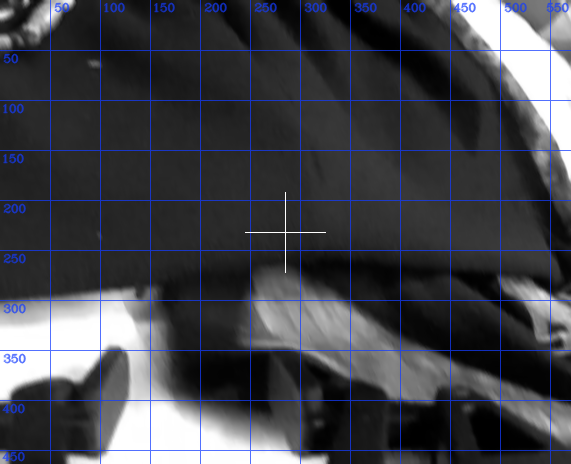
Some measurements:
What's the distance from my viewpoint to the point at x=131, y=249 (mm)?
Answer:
164
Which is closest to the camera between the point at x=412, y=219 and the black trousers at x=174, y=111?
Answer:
black trousers at x=174, y=111
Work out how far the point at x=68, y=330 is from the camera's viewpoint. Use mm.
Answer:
166
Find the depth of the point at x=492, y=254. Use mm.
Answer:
244
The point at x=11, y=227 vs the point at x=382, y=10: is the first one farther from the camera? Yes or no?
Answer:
no
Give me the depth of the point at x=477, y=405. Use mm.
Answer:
86
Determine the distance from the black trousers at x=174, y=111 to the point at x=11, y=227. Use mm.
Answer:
78
